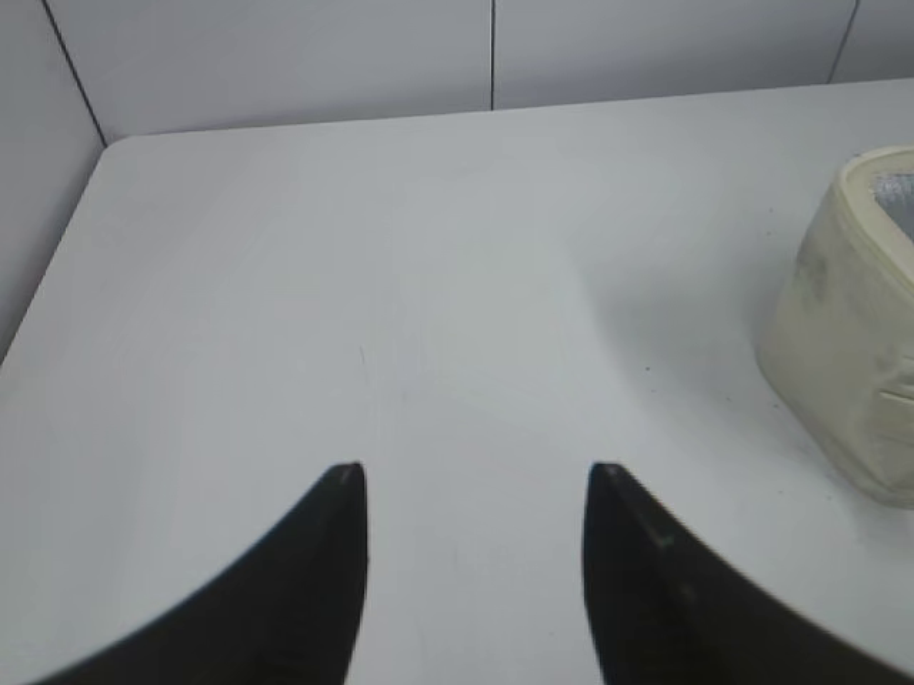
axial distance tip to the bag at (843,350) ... 0.24 metres.
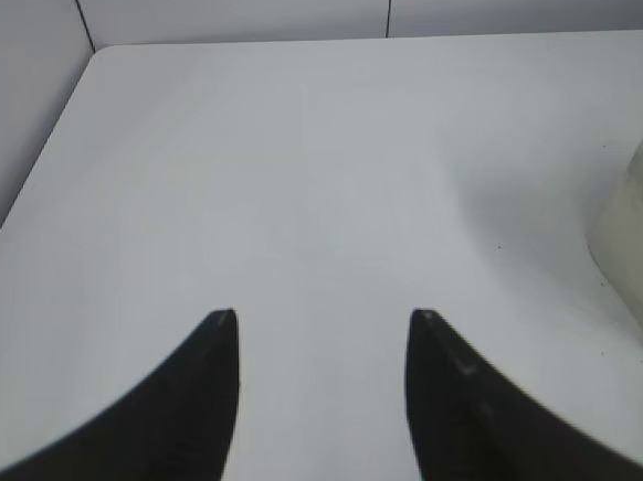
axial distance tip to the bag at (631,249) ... 0.25 metres.
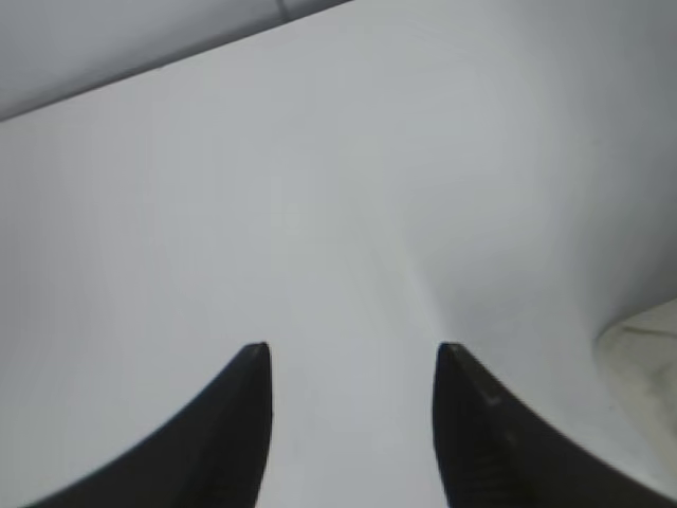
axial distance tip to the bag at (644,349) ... 0.23 metres.
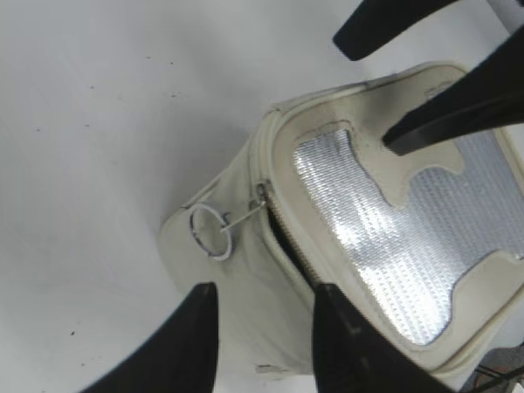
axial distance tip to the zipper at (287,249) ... 0.06 metres.
